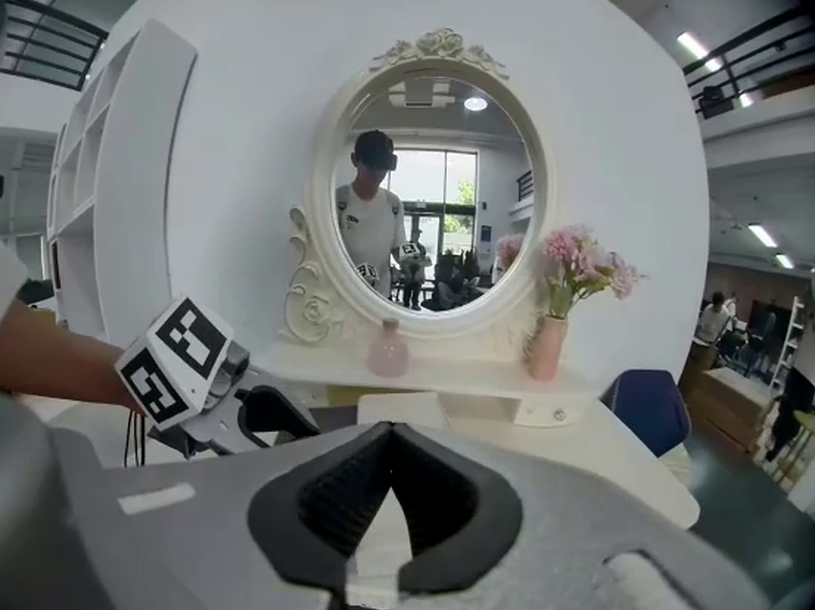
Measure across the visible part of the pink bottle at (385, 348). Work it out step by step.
True size ≈ 7.1 cm
Edges: (372, 346), (408, 353)
Size in the image = √((408 − 372)² + (353 − 346)²) = 37 px
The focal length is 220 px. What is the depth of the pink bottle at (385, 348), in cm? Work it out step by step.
Depth = focal length × true size / size in the image = 220 × 7.1 / 37 = 42.2 cm
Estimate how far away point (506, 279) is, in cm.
45.3
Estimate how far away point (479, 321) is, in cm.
46.0
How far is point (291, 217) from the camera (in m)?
0.442
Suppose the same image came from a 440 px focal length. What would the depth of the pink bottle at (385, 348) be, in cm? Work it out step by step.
Depth = focal length × true size / size in the image = 440 × 7.1 / 37 = 84.4 cm
